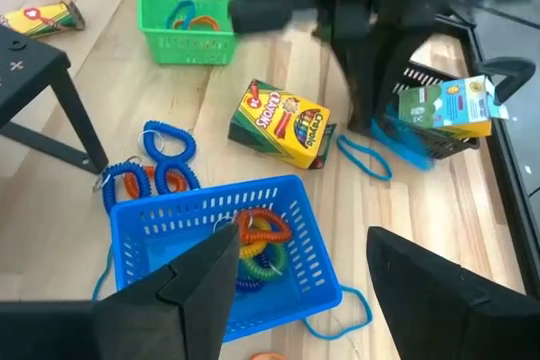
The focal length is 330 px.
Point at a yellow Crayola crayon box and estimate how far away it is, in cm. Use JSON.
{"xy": [278, 121], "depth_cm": 34.9}
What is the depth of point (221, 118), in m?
0.367
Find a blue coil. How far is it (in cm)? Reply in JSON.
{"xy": [154, 126], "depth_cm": 33.1}
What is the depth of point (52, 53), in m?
0.192
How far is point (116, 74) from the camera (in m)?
0.363
